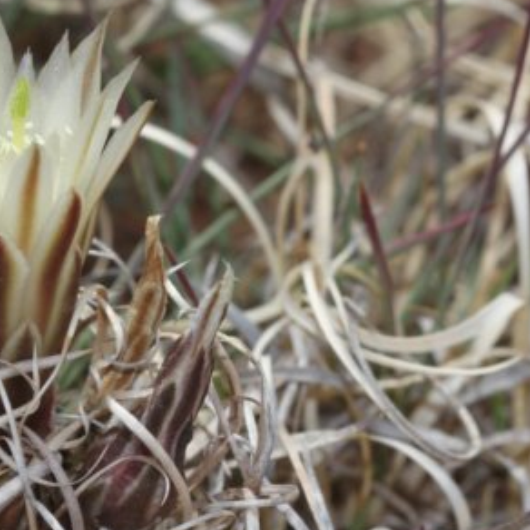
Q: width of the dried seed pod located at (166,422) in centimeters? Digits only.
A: 0.6
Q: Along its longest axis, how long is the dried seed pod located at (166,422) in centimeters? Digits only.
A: 2.0
